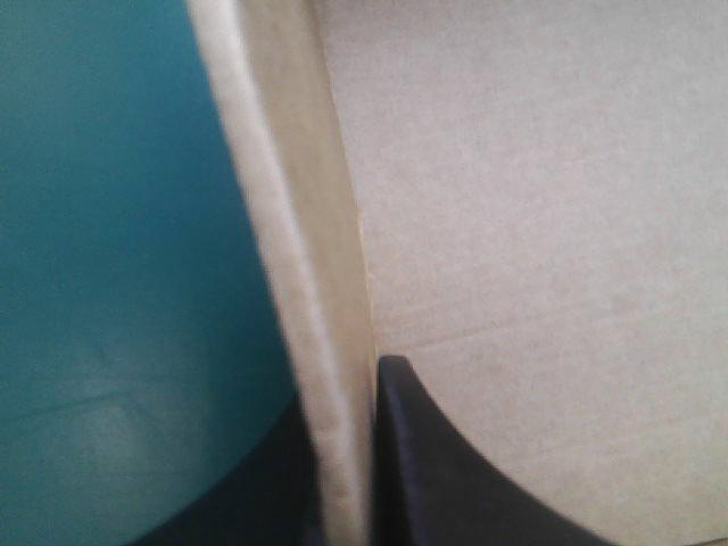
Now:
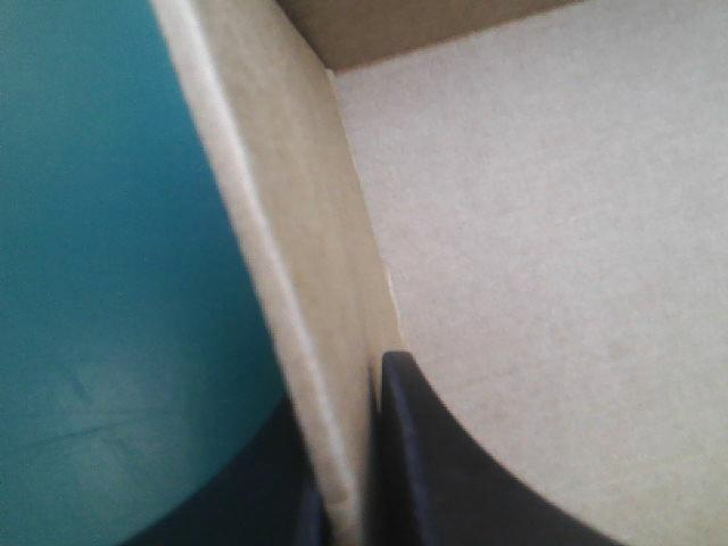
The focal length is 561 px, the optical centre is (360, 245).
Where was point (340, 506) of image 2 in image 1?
moved
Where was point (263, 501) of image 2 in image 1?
on the gripper
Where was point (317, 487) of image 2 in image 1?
on the gripper
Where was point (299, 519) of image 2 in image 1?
on the gripper
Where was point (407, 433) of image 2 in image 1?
on the gripper
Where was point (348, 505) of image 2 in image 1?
moved
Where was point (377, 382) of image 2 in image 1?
moved
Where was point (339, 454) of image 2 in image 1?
moved
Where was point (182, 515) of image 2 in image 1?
on the gripper
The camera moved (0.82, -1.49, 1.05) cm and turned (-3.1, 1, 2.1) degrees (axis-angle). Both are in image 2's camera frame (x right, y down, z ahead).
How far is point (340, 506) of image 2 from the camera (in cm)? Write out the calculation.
In image 1: it moved, so can't triangulate
Depth by eye: about 7.5 cm
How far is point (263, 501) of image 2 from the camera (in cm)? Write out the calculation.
In image 1: it moves with the camera, so can't triangulate
Depth by eye: about 6.7 cm
